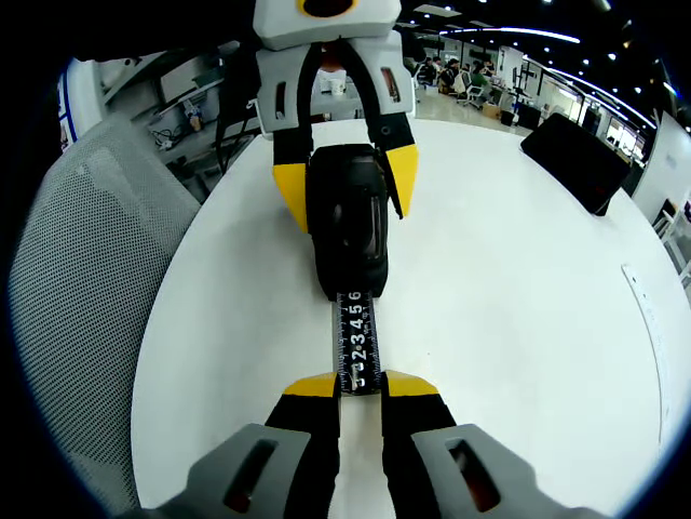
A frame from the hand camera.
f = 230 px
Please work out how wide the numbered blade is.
The numbered blade measures 2.2 cm across.
